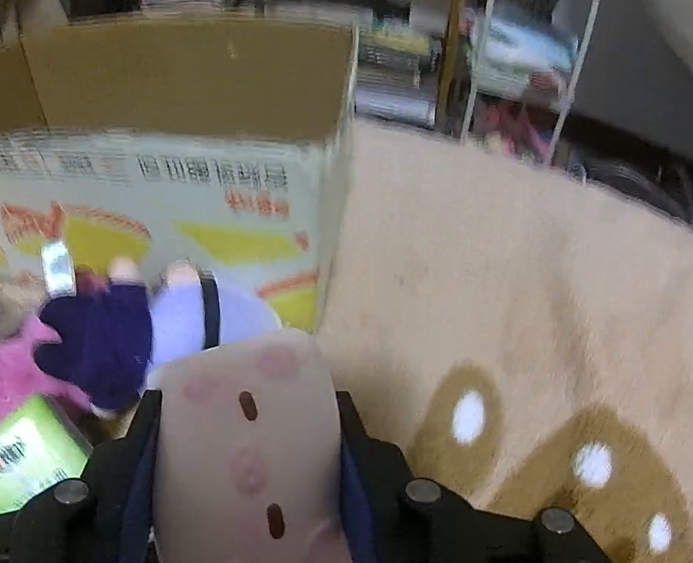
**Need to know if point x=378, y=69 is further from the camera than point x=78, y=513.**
Yes.

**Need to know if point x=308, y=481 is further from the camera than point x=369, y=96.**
No.

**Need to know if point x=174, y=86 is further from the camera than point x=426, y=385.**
Yes.

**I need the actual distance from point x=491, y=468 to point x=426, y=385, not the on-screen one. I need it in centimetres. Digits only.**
5.4

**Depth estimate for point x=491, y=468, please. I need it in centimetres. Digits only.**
20.5

